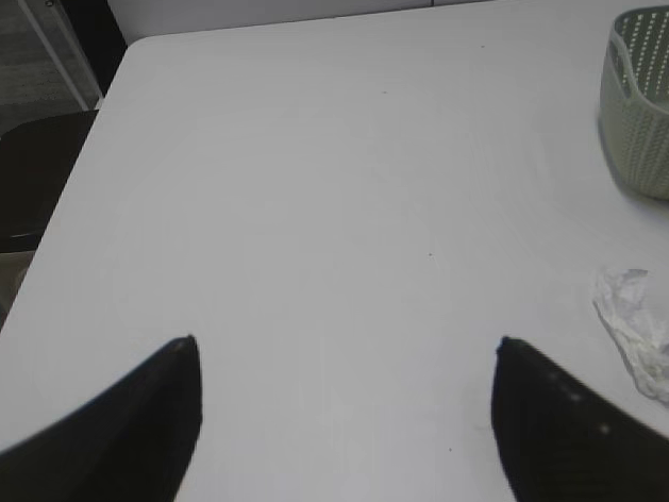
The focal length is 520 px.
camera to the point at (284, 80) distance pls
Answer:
approx. 582 mm
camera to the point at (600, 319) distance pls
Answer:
approx. 372 mm
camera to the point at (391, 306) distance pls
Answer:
approx. 387 mm
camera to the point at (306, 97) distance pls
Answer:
approx. 559 mm
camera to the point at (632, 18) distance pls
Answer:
approx. 440 mm
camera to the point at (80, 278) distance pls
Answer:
approx. 417 mm
